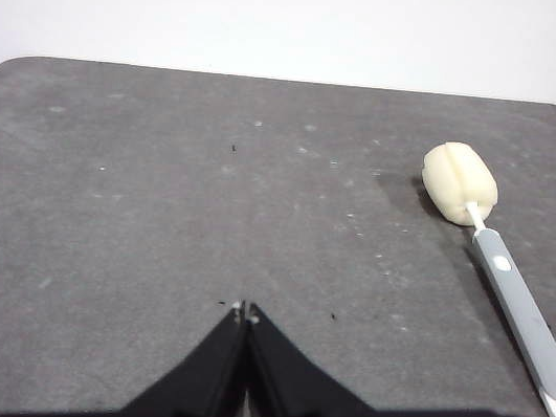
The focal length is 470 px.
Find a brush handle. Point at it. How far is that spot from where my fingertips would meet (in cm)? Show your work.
Where the fingertips would meet: at (249, 338), depth ≈ 12.3 cm
Brush handle: at (550, 372), depth ≈ 27.0 cm
Forward = object depth − fingertip depth = 27.0 − 12.3 = 14.7 cm
Right of the fingertips ≈ 17.1 cm
Down from the fingertips ≈ 5.4 cm
Straight-line distance = √(forward² + right² + down²) = √(14.7² + 17.1² + 5.4²) = 23.2 cm
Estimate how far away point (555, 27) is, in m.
0.70
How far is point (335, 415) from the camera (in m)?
0.06
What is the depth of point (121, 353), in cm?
26.3
